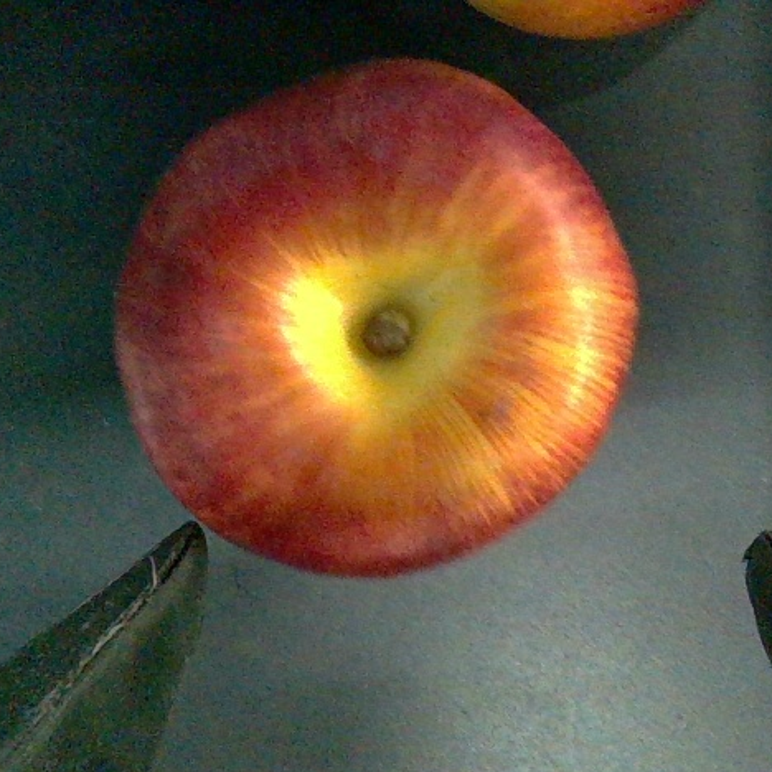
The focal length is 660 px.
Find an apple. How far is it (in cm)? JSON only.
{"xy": [376, 305], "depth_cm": 8.5}
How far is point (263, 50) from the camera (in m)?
0.143
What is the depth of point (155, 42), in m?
0.142
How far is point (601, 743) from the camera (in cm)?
15.6
